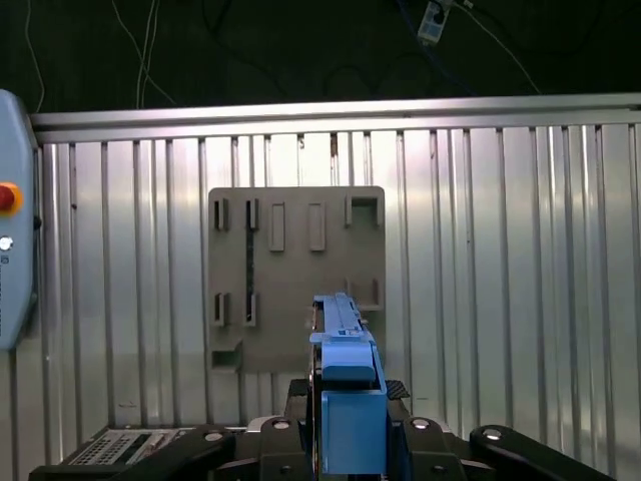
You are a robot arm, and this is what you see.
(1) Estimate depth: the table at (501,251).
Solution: Approx. 0.475 meters
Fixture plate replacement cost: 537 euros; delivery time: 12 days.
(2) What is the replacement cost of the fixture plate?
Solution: The fixture plate costs 537 euros to replace.
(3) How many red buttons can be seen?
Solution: One
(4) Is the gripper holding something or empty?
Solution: Holding something
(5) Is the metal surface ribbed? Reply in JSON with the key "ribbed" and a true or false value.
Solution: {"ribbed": true}
